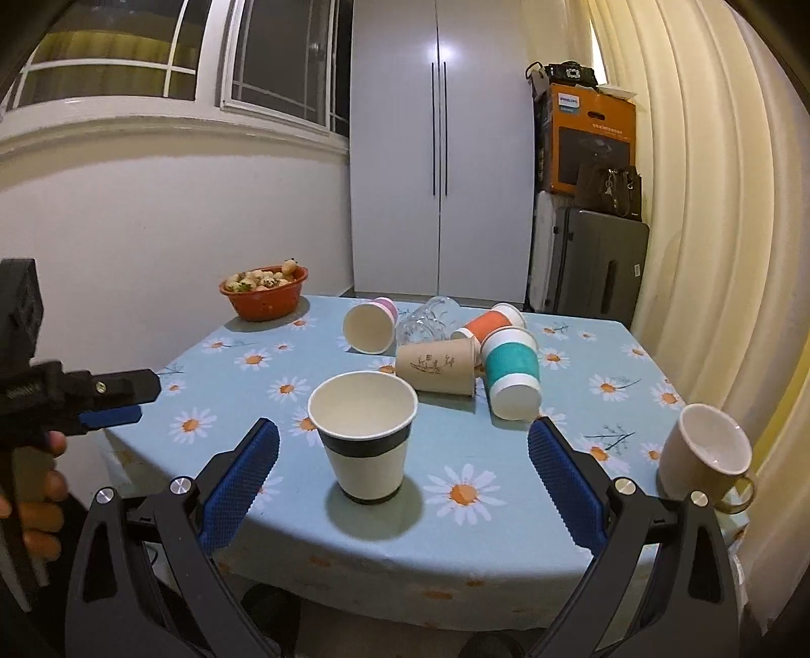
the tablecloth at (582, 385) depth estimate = 0.362 m
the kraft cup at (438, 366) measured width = 0.059 m
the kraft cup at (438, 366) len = 0.089 m
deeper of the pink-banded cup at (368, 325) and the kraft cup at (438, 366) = the pink-banded cup
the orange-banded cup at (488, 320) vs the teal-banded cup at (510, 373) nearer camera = the teal-banded cup
